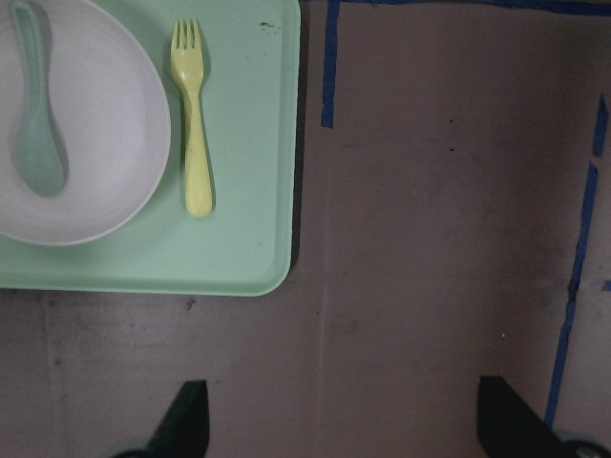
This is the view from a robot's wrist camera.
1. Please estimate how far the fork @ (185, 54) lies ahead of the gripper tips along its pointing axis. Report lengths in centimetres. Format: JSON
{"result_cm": 20.5}
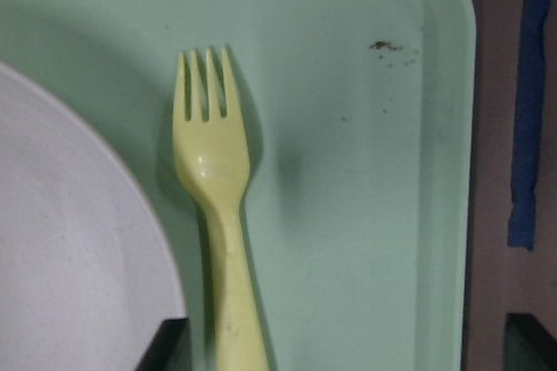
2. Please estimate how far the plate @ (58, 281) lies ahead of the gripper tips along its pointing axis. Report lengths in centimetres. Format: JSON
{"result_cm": 3.8}
